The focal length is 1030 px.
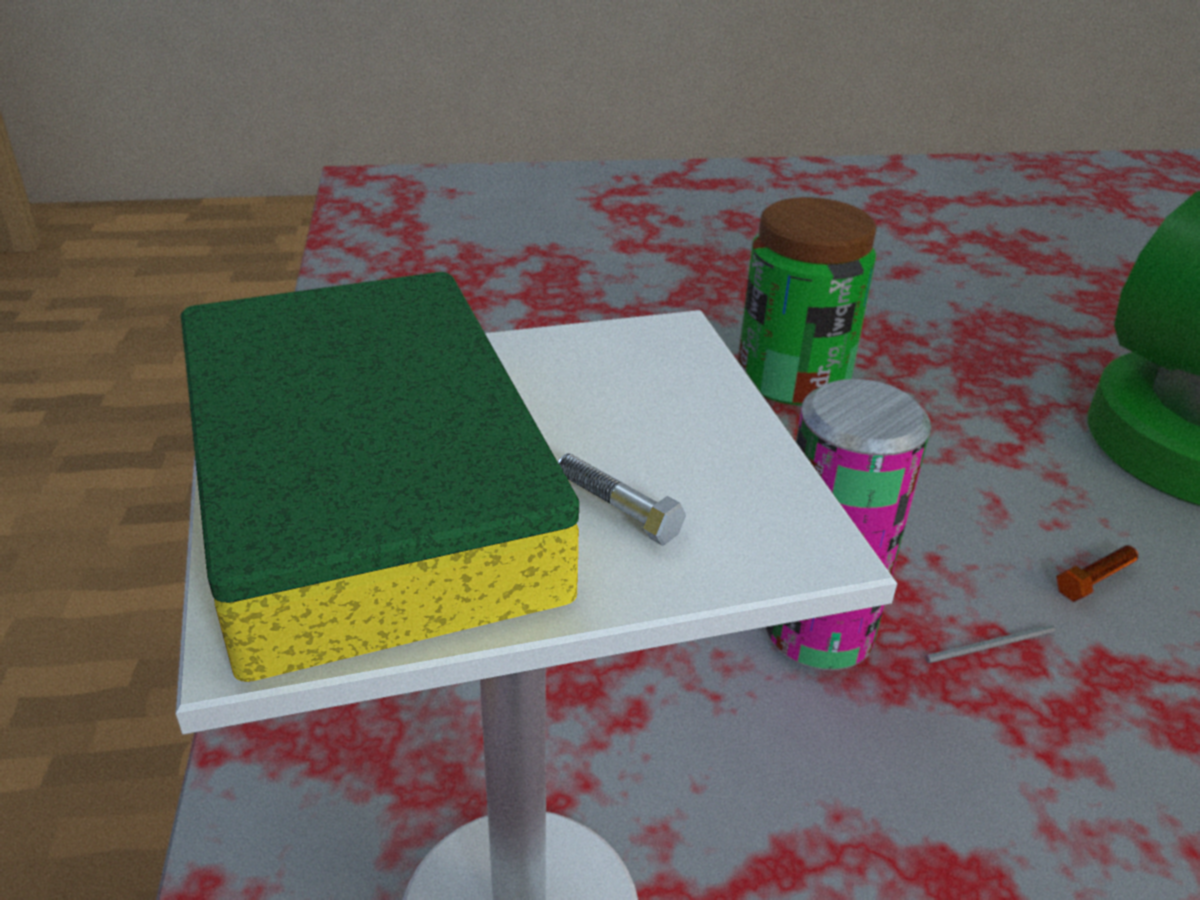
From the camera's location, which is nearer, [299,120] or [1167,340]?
[1167,340]

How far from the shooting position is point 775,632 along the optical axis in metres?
0.492

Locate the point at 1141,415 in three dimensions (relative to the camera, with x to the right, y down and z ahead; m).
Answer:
(0.320, -0.020, 0.612)

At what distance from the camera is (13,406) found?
2014 millimetres

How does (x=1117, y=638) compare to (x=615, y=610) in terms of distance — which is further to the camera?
(x=1117, y=638)

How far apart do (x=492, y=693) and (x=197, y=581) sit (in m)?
0.104

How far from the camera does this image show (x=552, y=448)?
0.857 feet

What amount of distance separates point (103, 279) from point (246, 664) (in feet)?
8.388

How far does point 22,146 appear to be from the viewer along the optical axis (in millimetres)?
2707

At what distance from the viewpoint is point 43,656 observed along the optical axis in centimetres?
150.3

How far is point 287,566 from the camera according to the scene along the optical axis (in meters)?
0.184

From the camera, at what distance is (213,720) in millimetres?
196

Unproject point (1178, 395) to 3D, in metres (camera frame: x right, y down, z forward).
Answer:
(0.341, -0.032, 0.610)

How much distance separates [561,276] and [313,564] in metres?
0.648

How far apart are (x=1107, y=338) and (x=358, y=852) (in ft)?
2.073

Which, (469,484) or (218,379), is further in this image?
(218,379)

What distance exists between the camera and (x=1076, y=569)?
0.529 metres
